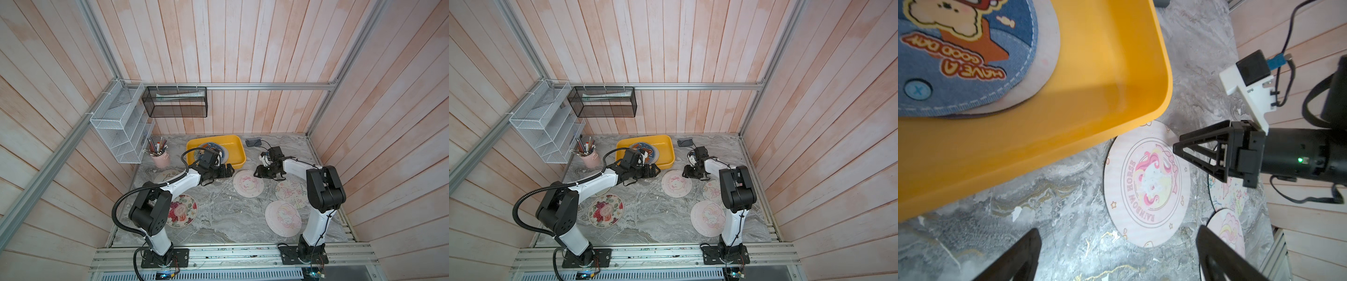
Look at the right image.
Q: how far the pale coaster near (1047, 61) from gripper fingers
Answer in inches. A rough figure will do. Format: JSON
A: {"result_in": 7}
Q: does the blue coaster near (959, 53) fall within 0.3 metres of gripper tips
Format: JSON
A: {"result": true}
